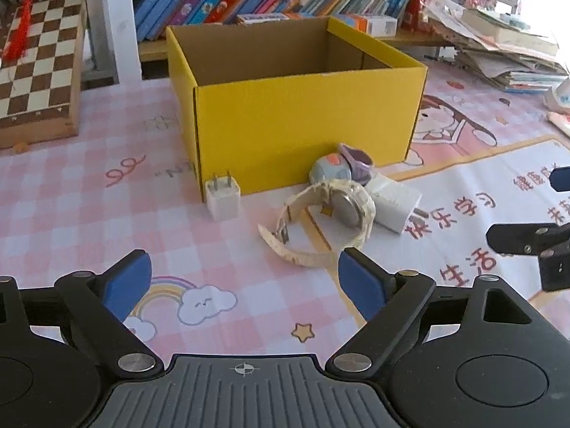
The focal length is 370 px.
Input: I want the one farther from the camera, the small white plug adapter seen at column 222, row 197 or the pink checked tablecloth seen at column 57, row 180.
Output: pink checked tablecloth
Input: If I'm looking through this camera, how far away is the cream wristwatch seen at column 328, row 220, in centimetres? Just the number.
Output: 33.2
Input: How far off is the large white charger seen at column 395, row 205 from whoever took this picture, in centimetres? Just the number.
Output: 30.7
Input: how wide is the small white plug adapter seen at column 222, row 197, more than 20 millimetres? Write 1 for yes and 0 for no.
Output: 1
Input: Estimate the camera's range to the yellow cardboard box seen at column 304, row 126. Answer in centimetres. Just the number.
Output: 33.0
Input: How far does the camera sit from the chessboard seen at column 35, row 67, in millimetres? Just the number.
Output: 447
